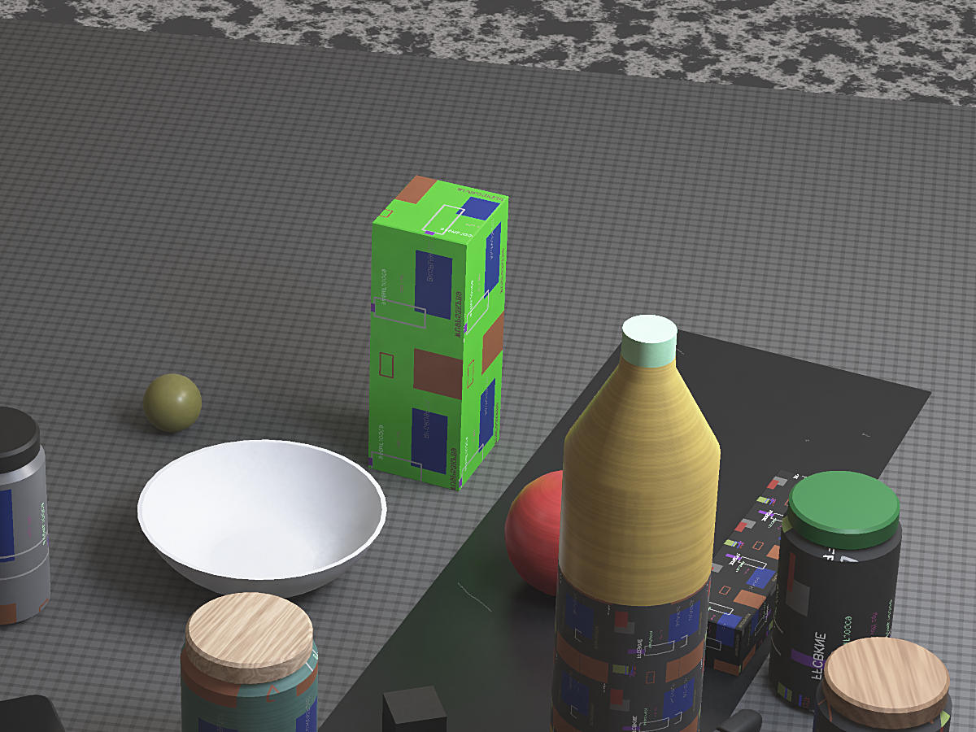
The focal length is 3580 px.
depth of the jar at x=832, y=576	7.0 ft
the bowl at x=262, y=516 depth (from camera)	7.7 ft
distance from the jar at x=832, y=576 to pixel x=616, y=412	0.7 ft
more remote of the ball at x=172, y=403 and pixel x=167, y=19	Pixel x=167, y=19
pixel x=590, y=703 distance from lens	6.8 ft
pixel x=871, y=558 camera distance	7.0 ft
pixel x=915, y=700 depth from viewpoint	6.7 ft
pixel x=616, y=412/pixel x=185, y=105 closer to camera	Pixel x=616, y=412
